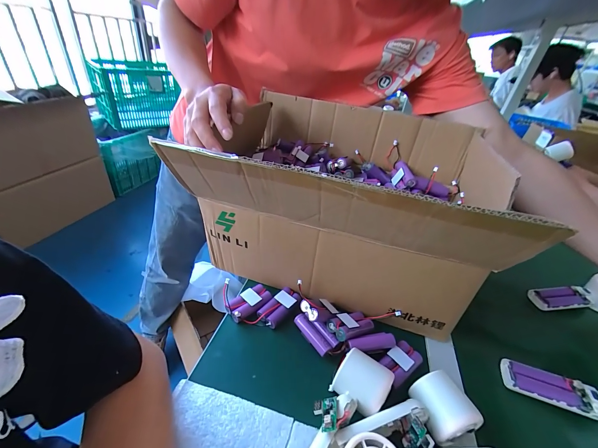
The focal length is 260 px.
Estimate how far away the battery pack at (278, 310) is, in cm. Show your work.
Opposite edges: (263, 324), (297, 293)
Real size ~ 7.1 cm
Size in the image = sqrt((297 - 263)**2 + (324 - 293)**2) = 46 px
Distance = focal length * real size / size in the image = 260 * 7.1 / 46 = 40.1 cm
